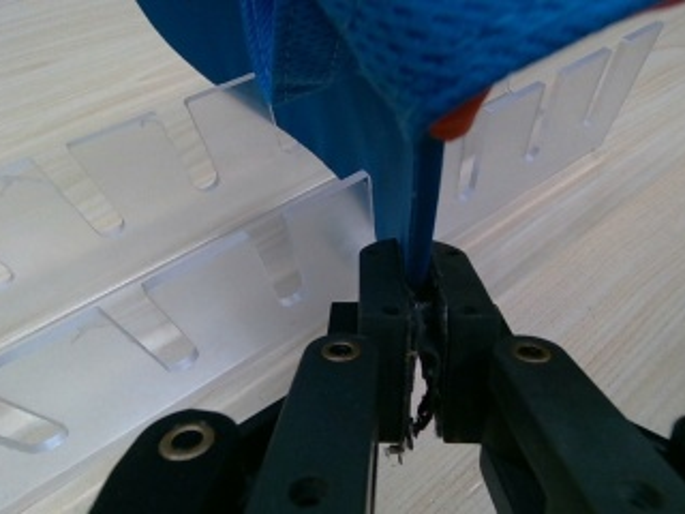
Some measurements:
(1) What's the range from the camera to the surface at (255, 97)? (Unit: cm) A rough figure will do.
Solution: 17
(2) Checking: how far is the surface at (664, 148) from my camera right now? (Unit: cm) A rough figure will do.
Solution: 23
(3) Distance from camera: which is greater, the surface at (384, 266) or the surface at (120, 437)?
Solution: surface at (120, 437)
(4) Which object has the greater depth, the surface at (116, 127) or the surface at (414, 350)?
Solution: surface at (116, 127)
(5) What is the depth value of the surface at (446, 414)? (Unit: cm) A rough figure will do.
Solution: 8
